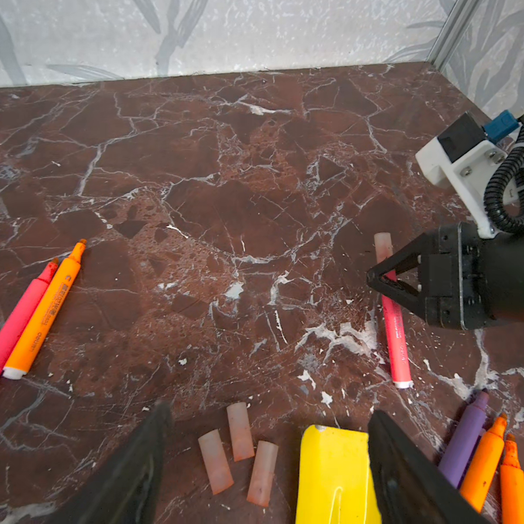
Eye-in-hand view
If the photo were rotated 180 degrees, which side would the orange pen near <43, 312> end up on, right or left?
right
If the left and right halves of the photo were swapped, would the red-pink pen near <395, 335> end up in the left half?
yes
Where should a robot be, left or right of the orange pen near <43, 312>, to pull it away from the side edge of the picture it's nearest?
right
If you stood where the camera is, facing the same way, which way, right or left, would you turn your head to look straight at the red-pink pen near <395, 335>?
right
